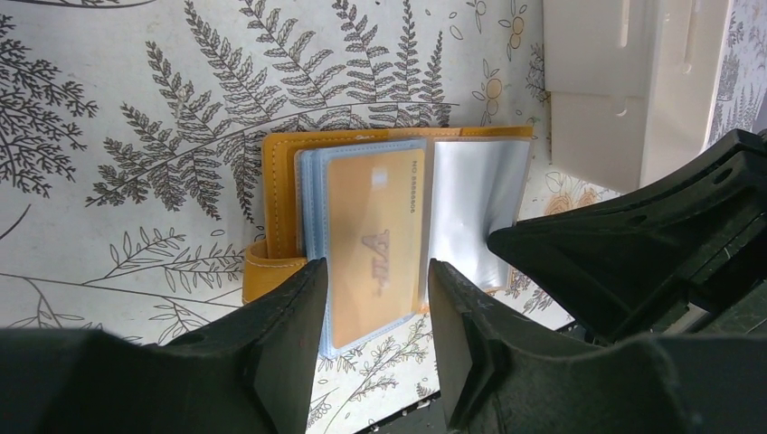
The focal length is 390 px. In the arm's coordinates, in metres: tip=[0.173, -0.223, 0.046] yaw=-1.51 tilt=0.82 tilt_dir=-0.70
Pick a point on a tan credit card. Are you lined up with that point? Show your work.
Tan credit card: pixel (374, 181)
Spot straight below the gripper: (347, 251)
Gap right in the picture ≈ 0.013 m
Gap up in the picture ≈ 0.028 m
Picture right, in the arm's axes = (cos(yaw), sin(yaw)) = (cos(-1.51), sin(-1.51)) = (0.061, -0.998)
Picture up, in the arm's axes = (-sin(yaw), cos(yaw)) = (0.998, 0.061)
Move = gap right × picture right + gap up × picture up = 0.013 × (0.061, -0.998) + 0.028 × (0.998, 0.061) = (0.029, -0.011) m
Goal = tip + move = (0.173, -0.223) + (0.029, -0.011) = (0.202, -0.234) m
Distance to move = √(0.029² + (-0.011)²) = 0.031 m
Lined up (within 0.02 m)? 0.031 ≥ 0.02, so no
